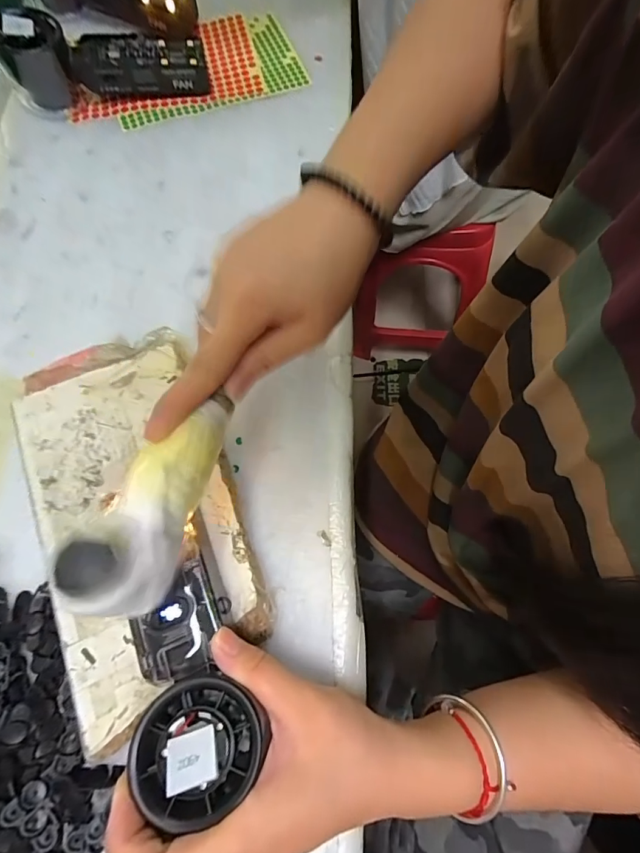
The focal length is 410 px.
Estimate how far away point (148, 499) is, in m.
0.172
